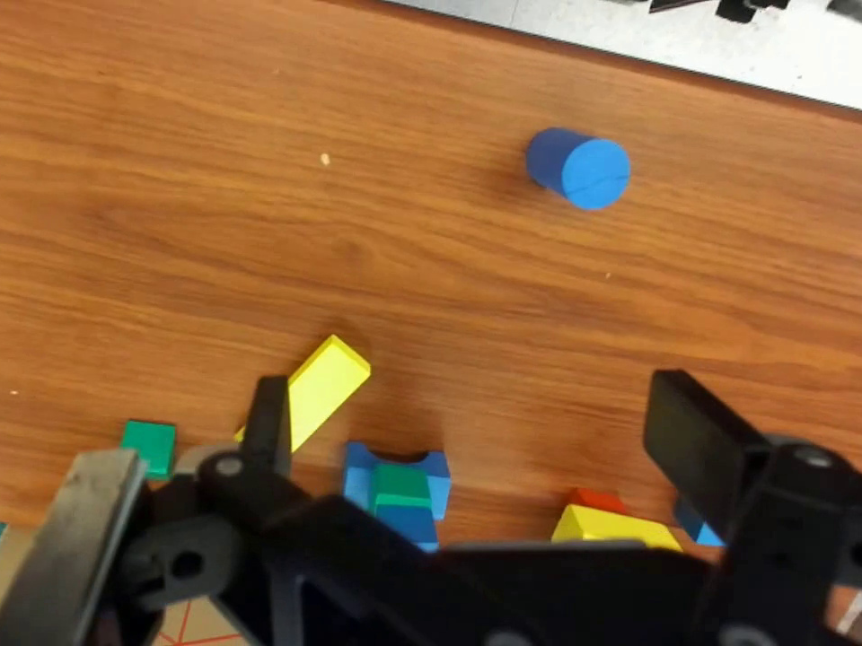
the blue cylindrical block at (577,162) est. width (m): 0.028
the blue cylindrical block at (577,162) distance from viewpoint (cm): 28.9
